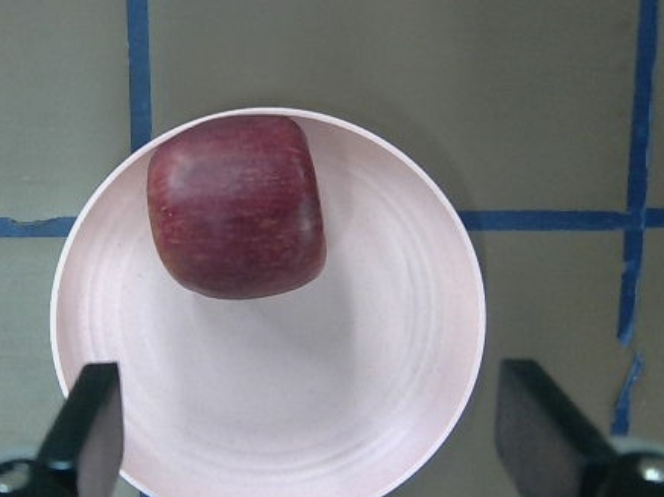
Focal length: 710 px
| depth reading for the plate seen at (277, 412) | 34.8 cm. |
| TCP correction for the apple | Left 2.3 cm, up 2.7 cm. |
| wrist-cam vertical offset from the tool axis to the plate | Down 9.5 cm. |
| hand lateral shift for the plate | Left 0.6 cm. |
| the apple distance along gripper axis | 10.7 cm. |
